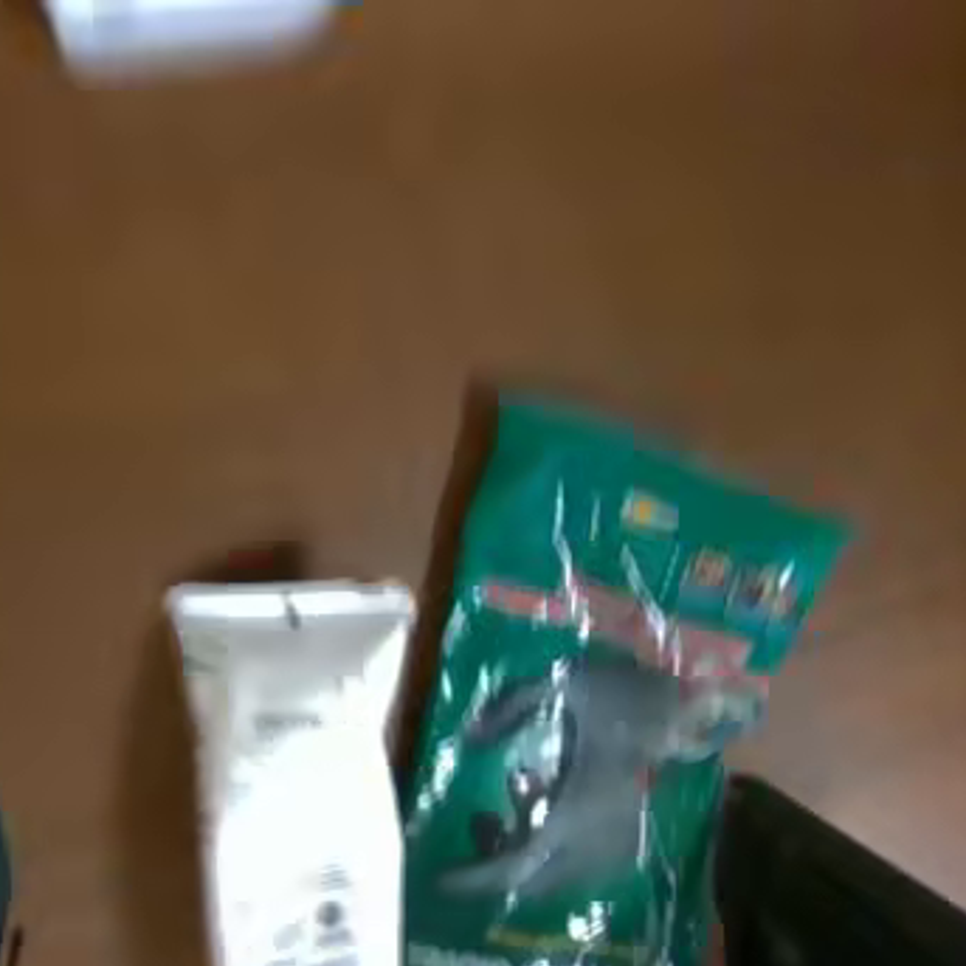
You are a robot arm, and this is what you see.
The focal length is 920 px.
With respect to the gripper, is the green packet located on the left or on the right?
right
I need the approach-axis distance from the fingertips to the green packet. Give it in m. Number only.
0.209
